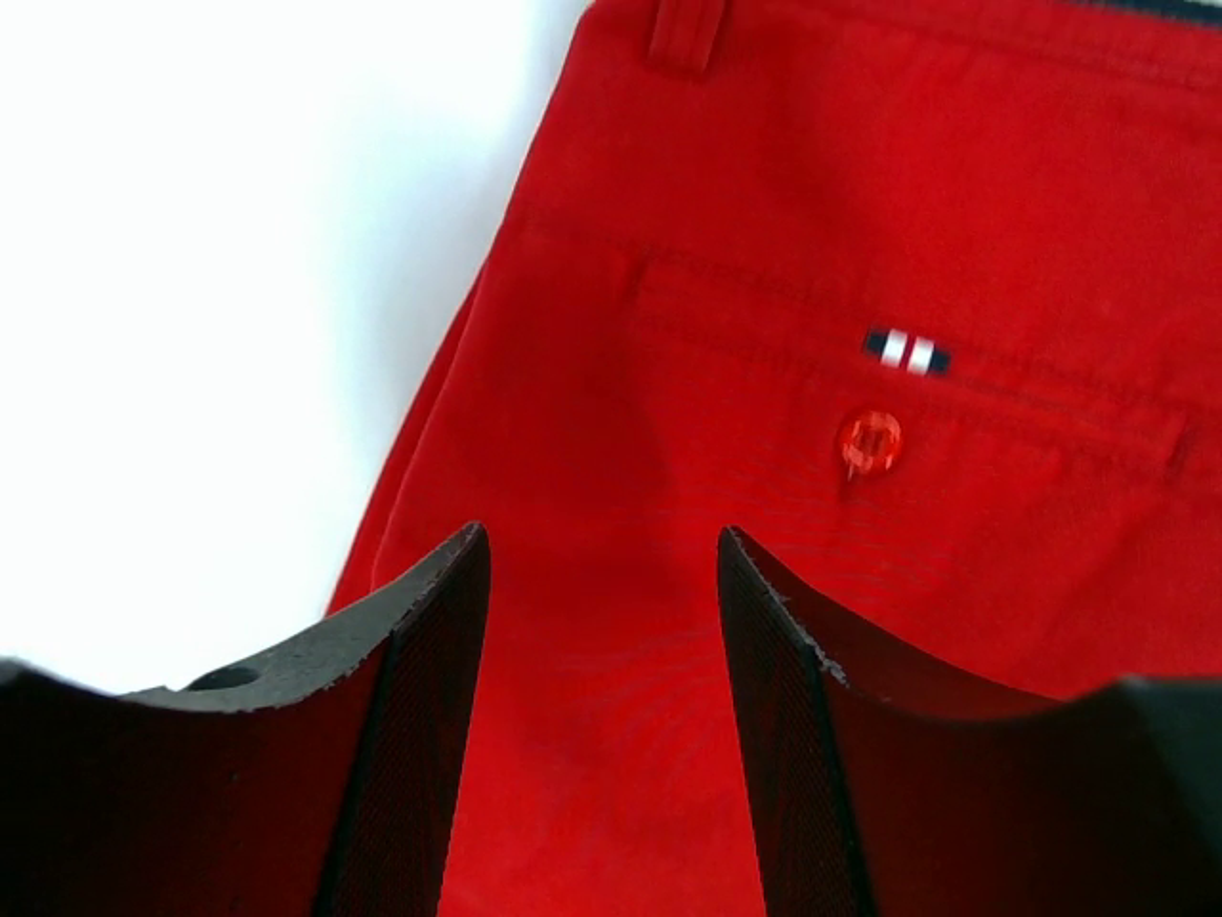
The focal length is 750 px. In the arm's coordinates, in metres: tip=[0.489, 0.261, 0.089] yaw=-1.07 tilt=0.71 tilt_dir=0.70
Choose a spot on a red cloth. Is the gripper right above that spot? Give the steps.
Red cloth: pixel (982, 176)
Where the gripper would land: (629, 501)
Error right in the image: about 0.078 m
Error up in the image: about 0.076 m
Image right, in the arm's axes = (cos(yaw), sin(yaw)) = (cos(-1.07), sin(-1.07)) = (0.480, -0.877)
Image up, in the arm's axes = (-sin(yaw), cos(yaw)) = (0.877, 0.480)
Move = error right * image right + error up * image up = 0.078 * (0.480, -0.877) + 0.076 * (0.877, 0.480) = (0.104, -0.032) m
New position = tip + move = (0.489, 0.261) + (0.104, -0.032) = (0.593, 0.229) m
Length of the move = sqrt(0.104^2 + (-0.032)^2) = 0.109 m
Lined up (within 0.02 m)? 0.109 >= 0.02, so no
